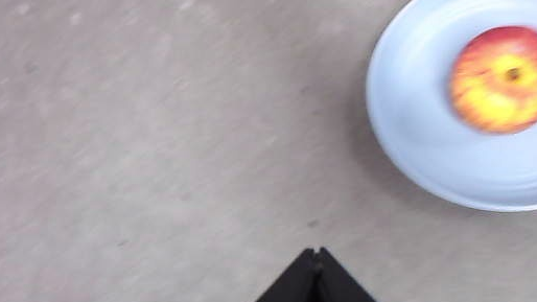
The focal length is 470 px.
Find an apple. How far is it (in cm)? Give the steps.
Location: (506, 88)
Endpoints: (506, 26), (506, 132)
Span in the image = 132 - 26 = 106 px
Actual span ~ 7.4 cm
Depth = focal length * actual span / span in the image = 470 * 7.4 / 106 = 32.8 cm
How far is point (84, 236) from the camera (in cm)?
44.9
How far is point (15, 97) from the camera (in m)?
0.526
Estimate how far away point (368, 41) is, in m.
0.425
